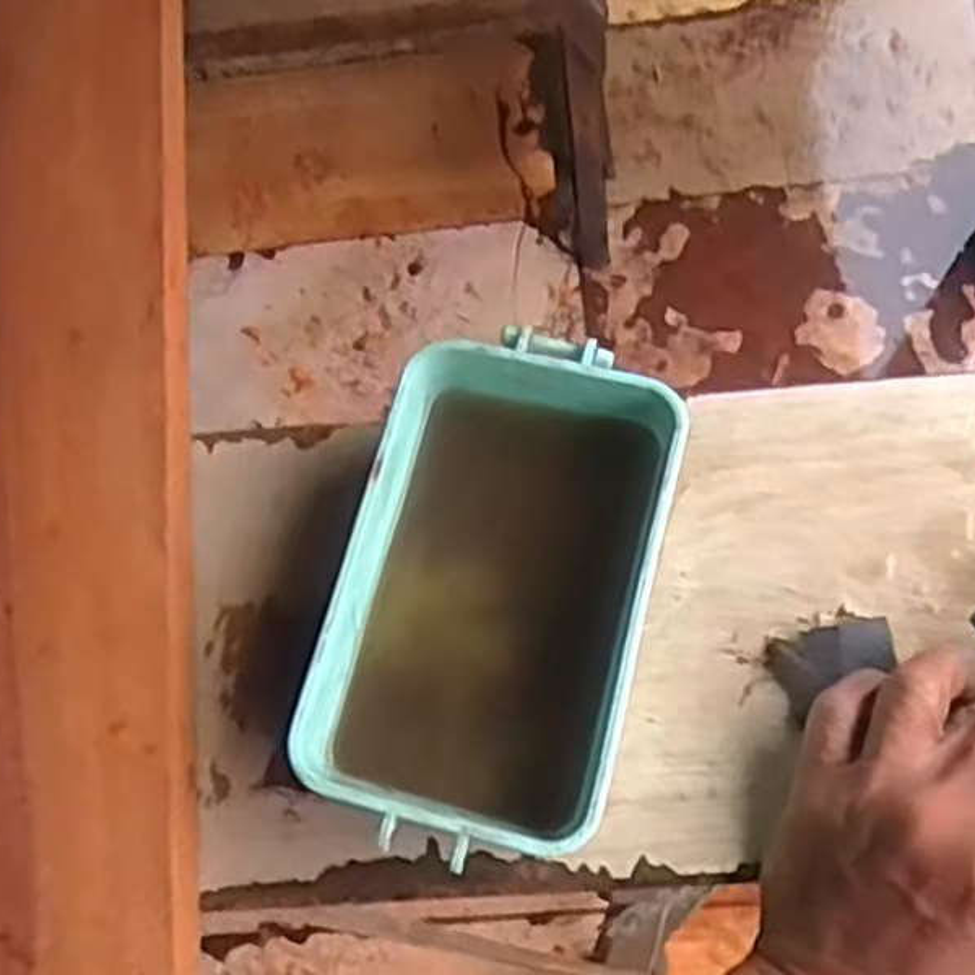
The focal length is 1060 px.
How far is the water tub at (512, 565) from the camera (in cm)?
41.6
